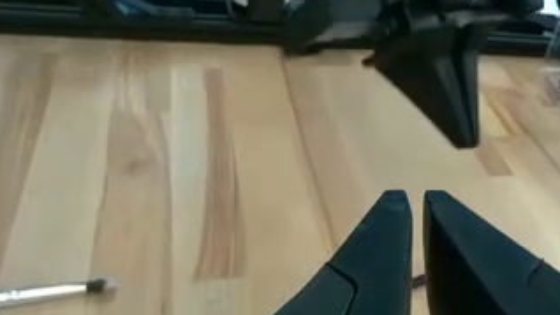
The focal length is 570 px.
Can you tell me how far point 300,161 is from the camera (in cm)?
42.9

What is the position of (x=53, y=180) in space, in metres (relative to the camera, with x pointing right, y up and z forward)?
(-0.141, -0.013, 0.391)

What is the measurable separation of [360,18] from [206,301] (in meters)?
0.17

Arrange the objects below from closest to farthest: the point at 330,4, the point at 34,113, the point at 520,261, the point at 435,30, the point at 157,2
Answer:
the point at 520,261 → the point at 330,4 → the point at 435,30 → the point at 34,113 → the point at 157,2

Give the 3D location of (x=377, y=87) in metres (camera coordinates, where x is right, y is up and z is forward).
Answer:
(0.092, 0.066, 0.527)

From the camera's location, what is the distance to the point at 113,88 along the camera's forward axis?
47.7cm

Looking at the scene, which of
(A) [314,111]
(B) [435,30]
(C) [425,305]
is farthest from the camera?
(A) [314,111]

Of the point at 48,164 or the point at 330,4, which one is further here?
the point at 48,164

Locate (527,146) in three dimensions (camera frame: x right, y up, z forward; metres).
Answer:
(0.216, 0.009, 0.474)

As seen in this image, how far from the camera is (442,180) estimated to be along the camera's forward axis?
1.404 feet

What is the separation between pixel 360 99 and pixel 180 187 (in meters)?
0.19

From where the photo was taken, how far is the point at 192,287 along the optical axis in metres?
0.33

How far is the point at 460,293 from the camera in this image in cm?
7.6

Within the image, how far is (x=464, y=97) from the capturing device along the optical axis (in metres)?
0.33

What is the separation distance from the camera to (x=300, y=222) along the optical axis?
0.38 m

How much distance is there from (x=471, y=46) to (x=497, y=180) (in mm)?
148

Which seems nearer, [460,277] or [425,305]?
[460,277]

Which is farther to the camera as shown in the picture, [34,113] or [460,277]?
[34,113]

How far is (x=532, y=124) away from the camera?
50.6cm

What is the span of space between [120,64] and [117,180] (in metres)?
0.15

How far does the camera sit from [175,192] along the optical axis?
1.285ft

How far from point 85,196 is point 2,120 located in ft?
0.33

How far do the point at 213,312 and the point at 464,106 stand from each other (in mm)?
183
